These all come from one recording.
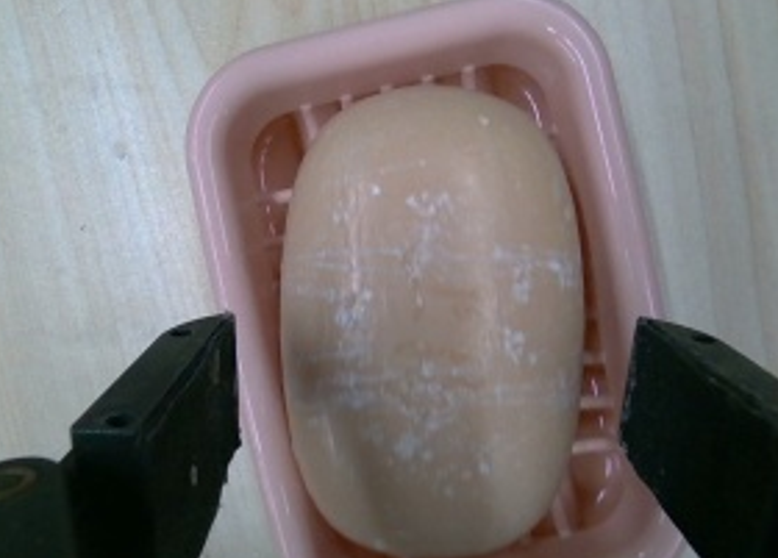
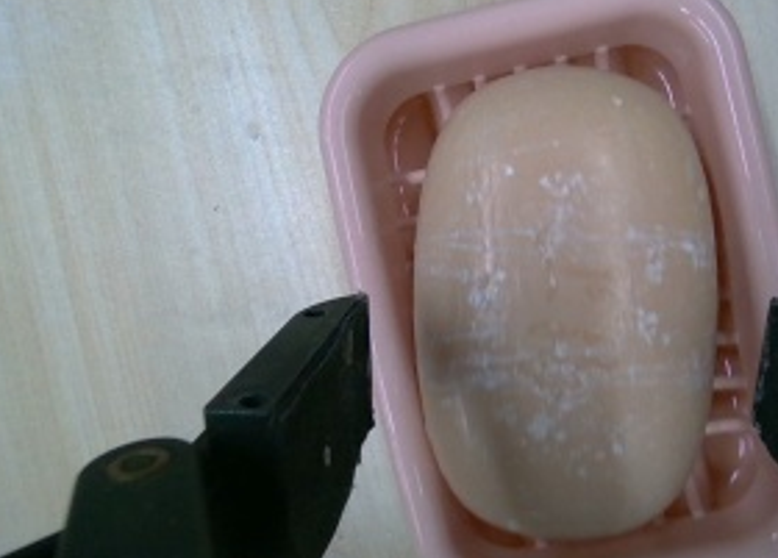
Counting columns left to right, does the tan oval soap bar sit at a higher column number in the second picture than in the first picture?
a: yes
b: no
a: yes

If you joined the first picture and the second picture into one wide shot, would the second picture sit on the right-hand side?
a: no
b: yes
a: no

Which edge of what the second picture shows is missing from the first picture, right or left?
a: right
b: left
b: left

